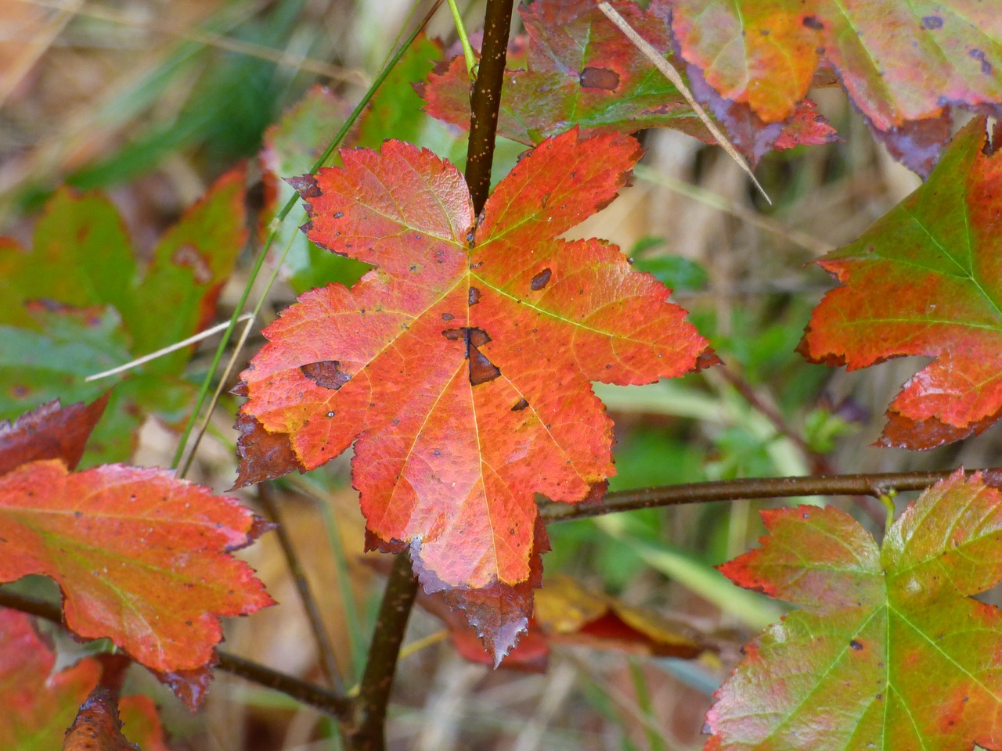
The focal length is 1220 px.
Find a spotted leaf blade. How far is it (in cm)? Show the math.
Position in the image: (466, 354)
Endpoints: (426, 587), (534, 150)
Size in pixels = √((534 − 426)² + (587 − 150)²) = 450 px
True size ≈ 7.2 cm
Distance from the camera = focal length × true size / size in pixels = 1220 × 7.2 / 450 = 19.5 cm
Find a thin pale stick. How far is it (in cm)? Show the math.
Position in the image: (167, 350)
Endpoints: (84, 379), (250, 315)
Size in pixels = √((250 − 84)² + (379 − 315)²) = 178 px
True size ≈ 3.4 cm
Distance from the camera = focal length × true size / size in pixels = 1220 × 3.4 / 178 = 23.3 cm
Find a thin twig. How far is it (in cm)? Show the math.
Position in the image: (301, 589)
Endpoints: (261, 483), (342, 693)
Size in pixels = √((342 − 261)² + (693 − 483)²) = 225 px
True size ≈ 5.0 cm
Distance from the camera = focal length × true size / size in pixels = 1220 × 5.0 / 225 = 27.1 cm
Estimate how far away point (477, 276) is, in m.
0.201
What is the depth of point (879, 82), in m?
0.182
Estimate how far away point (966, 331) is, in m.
0.211
